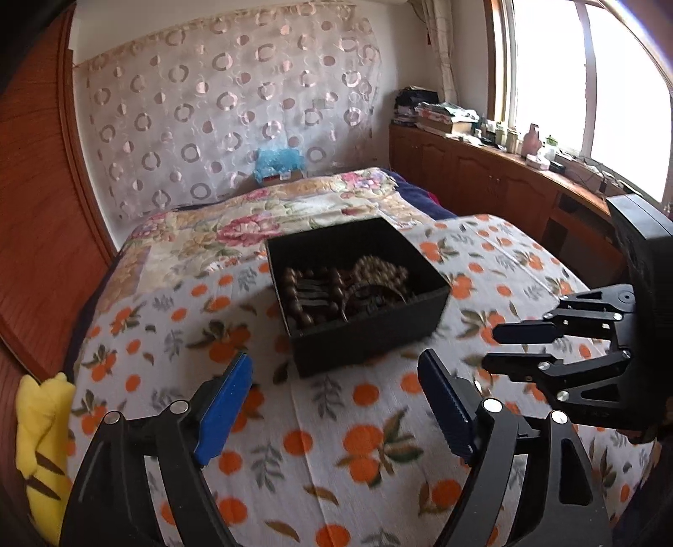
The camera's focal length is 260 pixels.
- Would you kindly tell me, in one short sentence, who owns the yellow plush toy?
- I can't tell who owns it from the photo.
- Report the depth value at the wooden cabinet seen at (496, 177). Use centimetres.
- 115.6 cm.
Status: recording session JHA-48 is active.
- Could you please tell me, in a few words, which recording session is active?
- Session JHA-48
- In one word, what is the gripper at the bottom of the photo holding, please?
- Nothing
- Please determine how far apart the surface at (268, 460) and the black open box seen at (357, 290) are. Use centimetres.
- ~16.2 cm
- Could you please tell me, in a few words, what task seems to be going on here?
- Handling beaded items with a box
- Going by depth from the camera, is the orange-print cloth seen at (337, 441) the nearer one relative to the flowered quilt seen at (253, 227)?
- yes
